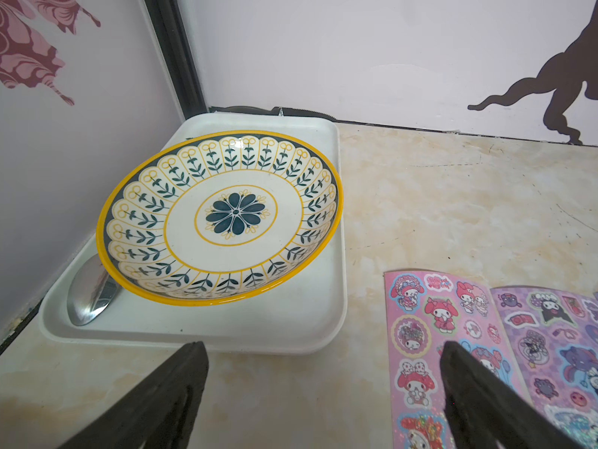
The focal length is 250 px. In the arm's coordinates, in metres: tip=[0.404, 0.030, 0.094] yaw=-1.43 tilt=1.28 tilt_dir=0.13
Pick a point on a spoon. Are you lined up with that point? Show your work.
Spoon: at (89, 291)
Going straight down, the gripper lands at: (313, 408)
Offset right in the image ≈ -0.163 m
Offset up in the image ≈ 0.062 m
Image right, in the arm's axes = (cos(yaw), sin(yaw)) = (cos(-1.43), sin(-1.43)) = (0.140, -0.990)
Image up, in the arm's axes = (-sin(yaw), cos(yaw)) = (0.990, 0.140)
Move = offset right · image right + offset up · image up = -0.163 · (0.140, -0.990) + 0.062 · (0.990, 0.140) = (0.039, 0.170) m
Target = tip + move = (0.404, 0.030) + (0.039, 0.170) = (0.443, 0.200) m
Length of the move = √(0.039² + 0.170²) = 0.174 m
Lined up (within 0.02 m)? 0.174 ≥ 0.02, so no
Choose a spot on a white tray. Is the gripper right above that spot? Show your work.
White tray: at (305, 311)
Going straight down, the gripper lands at: (313, 408)
Offset right in the image ≈ -0.006 m
Offset up in the image ≈ 0.052 m
Image right, in the arm's axes = (cos(yaw), sin(yaw)) = (cos(-1.43), sin(-1.43)) = (0.140, -0.990)
Image up, in the arm's axes = (-sin(yaw), cos(yaw)) = (0.990, 0.140)
Move = offset right · image right + offset up · image up = -0.006 · (0.140, -0.990) + 0.052 · (0.990, 0.140) = (0.051, 0.013) m
Target = tip + move = (0.404, 0.030) + (0.051, 0.013) = (0.455, 0.043) m
Length of the move = √(0.051² + 0.013²) = 0.053 m
Lined up (within 0.02 m)? 0.053 ≥ 0.02, so no
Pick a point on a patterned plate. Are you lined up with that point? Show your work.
Patterned plate: at (219, 217)
Going straight down, the gripper lands at: (313, 408)
Offset right in the image ≈ -0.088 m
Offset up in the image ≈ 0.135 m
Image right, in the arm's axes = (cos(yaw), sin(yaw)) = (cos(-1.43), sin(-1.43)) = (0.140, -0.990)
Image up, in the arm's axes = (-sin(yaw), cos(yaw)) = (0.990, 0.140)
Move = offset right · image right + offset up · image up = -0.088 · (0.140, -0.990) + 0.135 · (0.990, 0.140) = (0.121, 0.106) m
Target = tip + move = (0.404, 0.030) + (0.121, 0.106) = (0.525, 0.136) m
Length of the move = √(0.121² + 0.106²) = 0.161 m
Lined up (within 0.02 m)? 0.161 ≥ 0.02, so no
